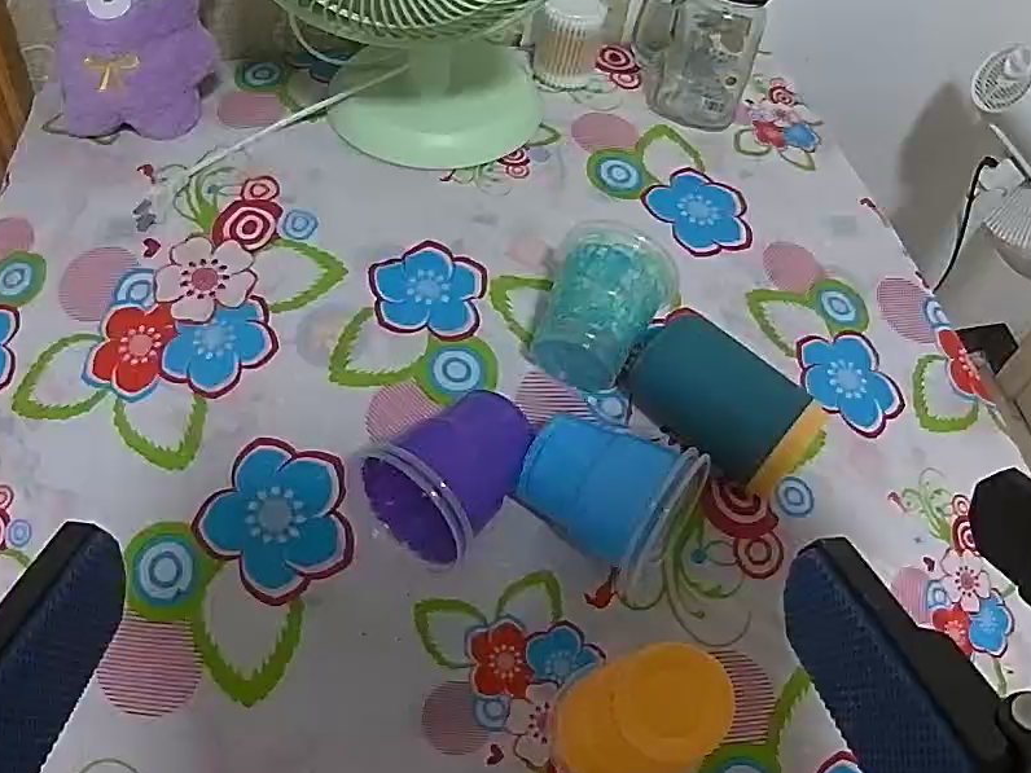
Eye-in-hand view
**Question:** To grab the purple cup at (448, 473) from the side while staying clear of the blue cup at (604, 481), approach from its left or right side, camera's view?
**Answer:** Left

**Question:** Which of the cotton swab jar or the orange cup at (643, 719) has the larger y coordinate if y increases upward in the image?
**Answer:** The cotton swab jar

**Question:** Reading the image from left to right, which do you come to first, the purple cup at (448, 473) or the orange cup at (643, 719)?
**Answer:** The purple cup

**Question:** If a radar at the camera scanned the scene, which of the orange cup at (643, 719) or the cotton swab jar would give the longer echo delay?
**Answer:** The cotton swab jar

**Question:** Suppose someone stood far beyond both objects, looking straight back toward the camera. Which would be farther from them, the purple cup at (448, 473) or the cotton swab jar?
**Answer:** The purple cup

